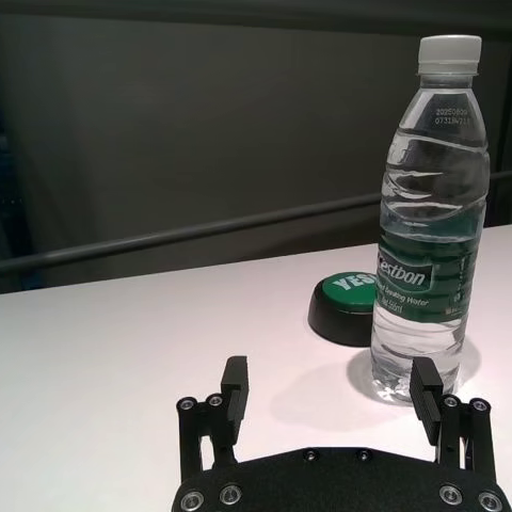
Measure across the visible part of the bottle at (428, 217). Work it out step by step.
Real size ≈ 6.0 cm
Edges: (381, 214), (482, 221)
Apparent size = √((482 − 381)² + (221 − 214)²) = 101 px
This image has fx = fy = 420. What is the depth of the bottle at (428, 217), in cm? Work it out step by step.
Distance from the camera = focal length × real size / apparent size = 420 × 6.0 / 101 = 25.0 cm
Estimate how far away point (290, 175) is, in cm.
91.0
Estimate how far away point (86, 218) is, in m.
0.74
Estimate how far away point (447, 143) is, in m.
0.23
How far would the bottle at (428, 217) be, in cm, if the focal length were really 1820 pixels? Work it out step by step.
Distance from the camera = focal length × real size / apparent size = 1820 × 6.0 / 101 = 108.1 cm
